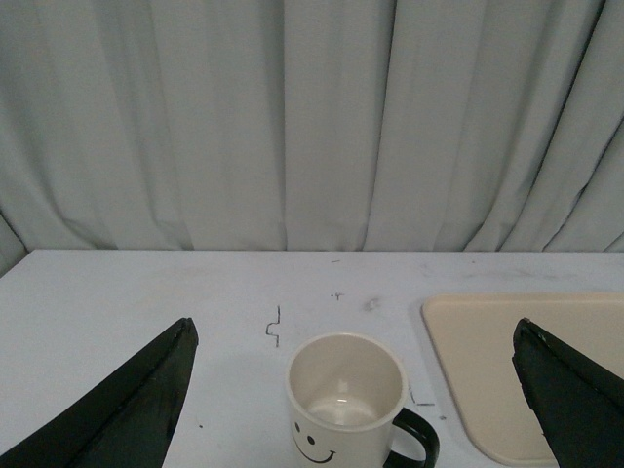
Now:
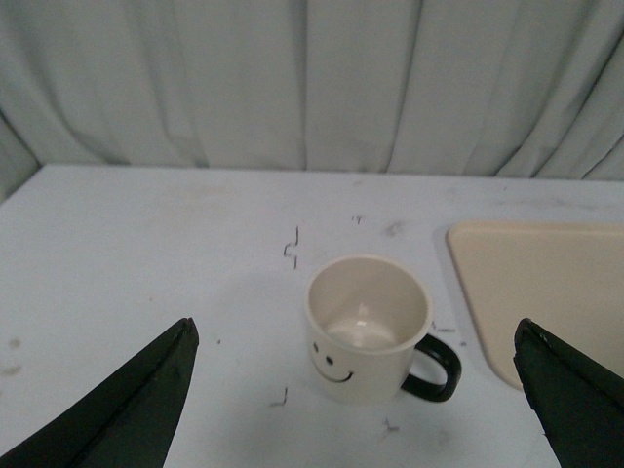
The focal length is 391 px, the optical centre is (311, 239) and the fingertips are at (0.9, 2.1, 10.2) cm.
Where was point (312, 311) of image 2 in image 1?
[293, 390]
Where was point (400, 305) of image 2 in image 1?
[377, 381]
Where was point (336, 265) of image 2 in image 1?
[316, 343]
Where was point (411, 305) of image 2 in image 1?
[388, 380]
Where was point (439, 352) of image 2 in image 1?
[415, 427]
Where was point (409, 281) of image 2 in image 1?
[385, 356]
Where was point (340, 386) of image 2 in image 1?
[322, 466]
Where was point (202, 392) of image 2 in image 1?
out of view
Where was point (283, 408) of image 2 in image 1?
out of view
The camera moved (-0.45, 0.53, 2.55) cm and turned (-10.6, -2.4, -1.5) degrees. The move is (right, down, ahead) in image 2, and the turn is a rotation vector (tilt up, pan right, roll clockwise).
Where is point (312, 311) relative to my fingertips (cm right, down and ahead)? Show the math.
In image 1: (293, 390)
Lens distortion: small
With the camera's turn undone = (293, 390) rotated by (10.6, 2.4, 1.5) degrees = (307, 311)
Parallax in x = 307 - 312 = -5 px, too small to triangulate
Depth by eye: about 29.9 cm
Right of the camera = (x - centre x) * depth / focal length = (312 - 311) * 29.9 / 391 = 0.1 cm
Down from the camera = (y - centre y) * depth / focal length = (311 - 239) * 29.9 / 391 = 5.5 cm
Offset = (right, down, depth) - fingertips = (0.1, 5.5, 29.9) - (0.9, 2.1, 10.2) = (-0.8, 3.4, 19.7) cm
Between the fingers? no
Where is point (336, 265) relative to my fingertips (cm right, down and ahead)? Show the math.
In image 1: (316, 343)
Lens distortion: small
With the camera's turn undone = (316, 343) rotated by (10.6, 2.4, 1.5) degrees = (330, 269)
Parallax in x = 330 - 336 = -6 px, too small to triangulate
Depth by eye: about 31.4 cm
Right of the camera = (x - centre x) * depth / focal length = (336 - 311) * 31.4 / 391 = 2.0 cm
Down from the camera = (y - centre y) * depth / focal length = (265 - 239) * 31.4 / 391 = 2.1 cm
Offset = (right, down, depth) - fingertips = (2.0, 2.1, 31.4) - (0.9, 2.1, 10.2) = (1.1, 0.0, 21.2) cm
Between the fingers? no
